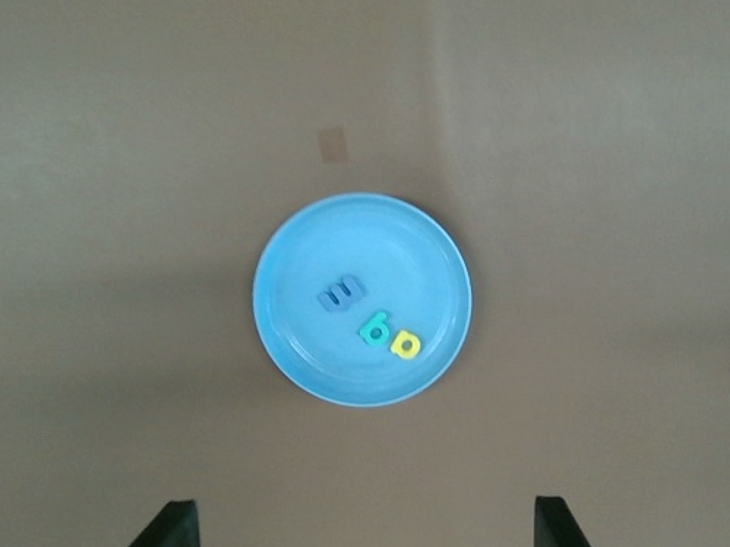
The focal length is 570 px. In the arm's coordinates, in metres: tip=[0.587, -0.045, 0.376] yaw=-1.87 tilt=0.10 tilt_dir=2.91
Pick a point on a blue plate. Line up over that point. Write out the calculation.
Blue plate: pixel (363, 291)
Going straight down, the gripper lands at: (391, 285)
Gap right in the image: about -0.026 m
Gap up in the image: about -0.006 m
Image right, in the arm's axes = (cos(yaw), sin(yaw)) = (cos(-1.87), sin(-1.87)) = (-0.295, -0.956)
Image up, in the arm's axes = (-sin(yaw), cos(yaw)) = (0.956, -0.295)
Move = gap right * image right + gap up * image up = -0.026 * (-0.295, -0.956) + (-0.006) * (0.956, -0.295) = (0.002, 0.027) m
Target = tip + move = (0.587, -0.045) + (0.002, 0.027) = (0.589, -0.018) m
Distance to move = sqrt(0.002^2 + 0.027^2) = 0.027 m
Lined up to begin with (within 0.02 m)? 0.027 >= 0.02, so no
